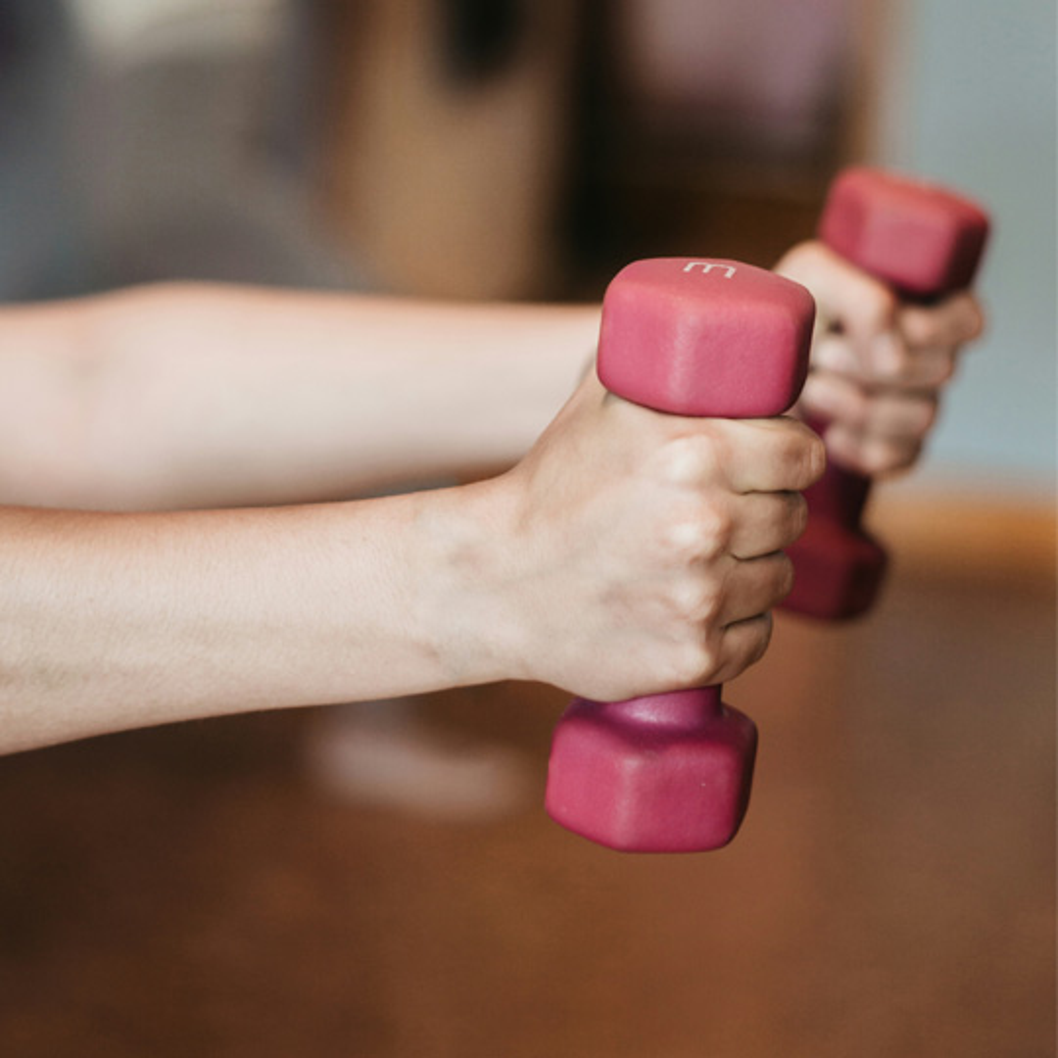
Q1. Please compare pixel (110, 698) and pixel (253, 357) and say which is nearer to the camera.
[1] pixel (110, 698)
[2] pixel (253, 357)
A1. 1

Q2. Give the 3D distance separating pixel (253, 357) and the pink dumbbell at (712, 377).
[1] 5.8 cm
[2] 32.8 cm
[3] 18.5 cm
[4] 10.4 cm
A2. 2

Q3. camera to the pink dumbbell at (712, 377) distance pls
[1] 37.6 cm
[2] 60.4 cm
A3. 2

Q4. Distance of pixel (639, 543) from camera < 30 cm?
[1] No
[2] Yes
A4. 1

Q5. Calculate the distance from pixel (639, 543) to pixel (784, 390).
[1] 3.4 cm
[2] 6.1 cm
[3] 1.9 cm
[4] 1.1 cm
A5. 2

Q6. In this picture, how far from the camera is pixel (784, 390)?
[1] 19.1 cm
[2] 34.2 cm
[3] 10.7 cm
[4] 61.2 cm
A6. 4

